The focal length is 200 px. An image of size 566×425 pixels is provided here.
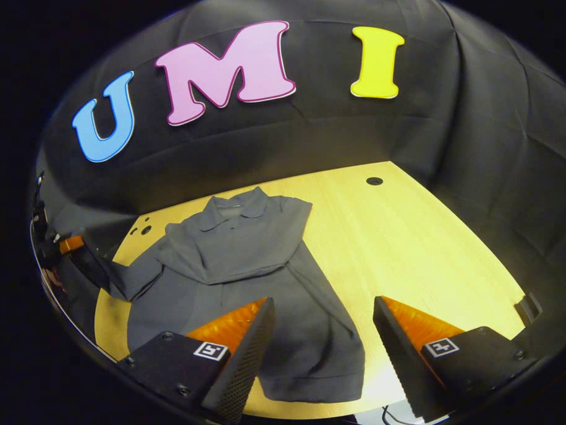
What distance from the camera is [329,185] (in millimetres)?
606

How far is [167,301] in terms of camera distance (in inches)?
13.32

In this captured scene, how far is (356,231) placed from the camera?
16.41 inches

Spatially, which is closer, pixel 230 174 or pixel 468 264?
pixel 468 264

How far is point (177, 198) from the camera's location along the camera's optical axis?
69.3 centimetres

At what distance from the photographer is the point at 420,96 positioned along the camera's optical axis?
0.436 m

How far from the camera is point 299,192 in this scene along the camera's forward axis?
2.000ft

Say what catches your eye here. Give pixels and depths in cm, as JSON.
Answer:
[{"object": "table", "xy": [416, 236], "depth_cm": 35.5}, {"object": "garment", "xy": [243, 261], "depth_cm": 38.4}]

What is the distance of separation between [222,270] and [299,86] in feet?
1.757

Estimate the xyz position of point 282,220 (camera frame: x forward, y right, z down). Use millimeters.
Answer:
(483, -1, 22)

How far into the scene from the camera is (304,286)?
0.319 meters

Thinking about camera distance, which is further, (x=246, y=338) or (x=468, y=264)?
(x=468, y=264)

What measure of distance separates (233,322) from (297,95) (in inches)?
21.97

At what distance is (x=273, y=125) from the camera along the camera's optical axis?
0.518m

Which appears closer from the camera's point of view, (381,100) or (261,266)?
(261,266)

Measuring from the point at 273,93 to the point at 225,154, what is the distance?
0.248m

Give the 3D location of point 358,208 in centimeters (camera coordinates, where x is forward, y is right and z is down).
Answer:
(48.4, 19.3, -1.1)

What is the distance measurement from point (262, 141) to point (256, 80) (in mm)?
217
